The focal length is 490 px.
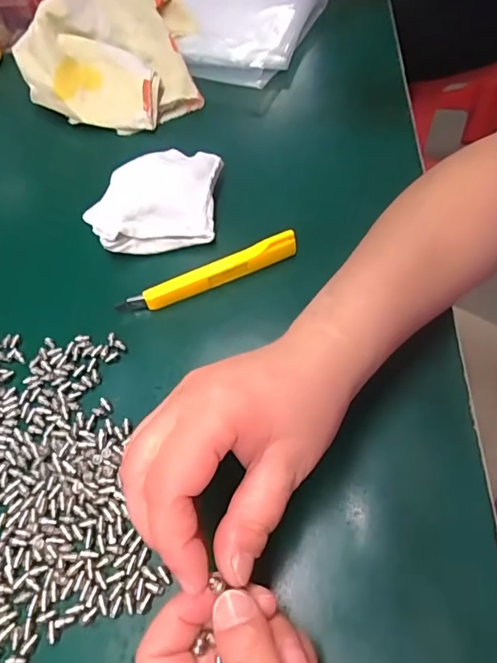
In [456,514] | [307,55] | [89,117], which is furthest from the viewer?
[307,55]

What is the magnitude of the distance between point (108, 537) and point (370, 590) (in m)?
0.140

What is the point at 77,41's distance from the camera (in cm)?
46.7

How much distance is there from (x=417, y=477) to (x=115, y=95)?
1.341 ft

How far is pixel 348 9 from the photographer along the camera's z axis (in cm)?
55.8

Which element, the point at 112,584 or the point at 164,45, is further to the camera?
the point at 164,45

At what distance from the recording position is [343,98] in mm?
504

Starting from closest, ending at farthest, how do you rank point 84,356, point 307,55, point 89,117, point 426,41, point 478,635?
1. point 478,635
2. point 84,356
3. point 89,117
4. point 307,55
5. point 426,41

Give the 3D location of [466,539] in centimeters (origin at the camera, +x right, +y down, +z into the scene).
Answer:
(11.5, 10.9, 25.7)

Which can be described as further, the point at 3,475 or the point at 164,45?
the point at 164,45

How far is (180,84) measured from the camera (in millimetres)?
459

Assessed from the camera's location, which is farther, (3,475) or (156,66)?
(156,66)

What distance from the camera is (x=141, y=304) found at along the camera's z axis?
0.342m

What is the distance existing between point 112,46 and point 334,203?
291 mm

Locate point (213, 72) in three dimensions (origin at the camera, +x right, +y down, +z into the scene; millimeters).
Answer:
(-35, -258, 489)

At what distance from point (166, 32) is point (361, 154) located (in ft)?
0.791

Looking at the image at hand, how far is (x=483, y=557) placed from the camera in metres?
0.253

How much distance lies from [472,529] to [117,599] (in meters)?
0.188

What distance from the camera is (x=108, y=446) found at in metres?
0.290

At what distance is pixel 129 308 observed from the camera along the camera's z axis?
1.131ft

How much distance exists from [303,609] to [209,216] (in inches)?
10.56

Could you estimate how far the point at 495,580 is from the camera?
24.8 centimetres

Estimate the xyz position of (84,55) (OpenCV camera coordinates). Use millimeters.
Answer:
(-156, -263, 467)
